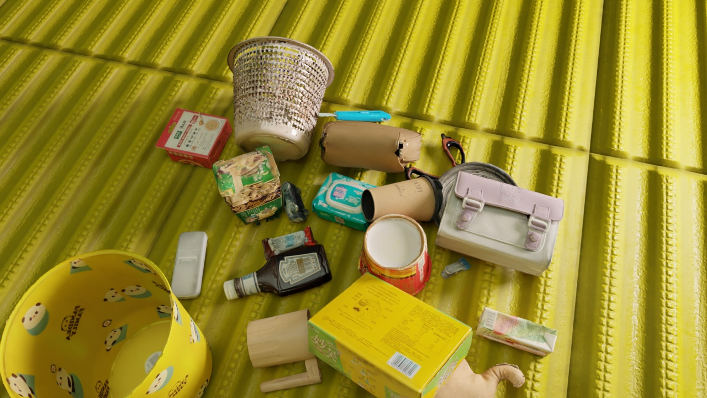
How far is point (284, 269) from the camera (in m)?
0.916
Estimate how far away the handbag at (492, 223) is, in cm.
91.5
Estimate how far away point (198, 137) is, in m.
1.095
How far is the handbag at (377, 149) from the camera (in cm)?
101.8
